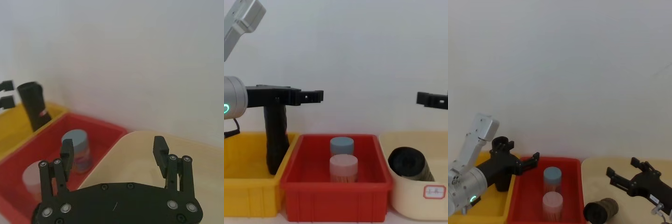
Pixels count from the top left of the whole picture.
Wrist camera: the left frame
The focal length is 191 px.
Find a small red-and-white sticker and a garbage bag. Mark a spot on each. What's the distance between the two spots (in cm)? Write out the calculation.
Small red-and-white sticker: pixel (43, 113), depth ≈ 44.8 cm
Garbage bag: pixel (33, 104), depth ≈ 42.5 cm
Offset across the image ≈ 2.5 cm
Depth offset = 44.8 - 42.5 = 2.3 cm
Total distance = √(offset across the image² + depth offset²) = √(2.5² + 2.3²) = 3.4 cm
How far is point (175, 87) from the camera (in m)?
0.314
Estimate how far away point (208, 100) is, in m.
0.293
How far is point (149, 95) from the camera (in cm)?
35.2
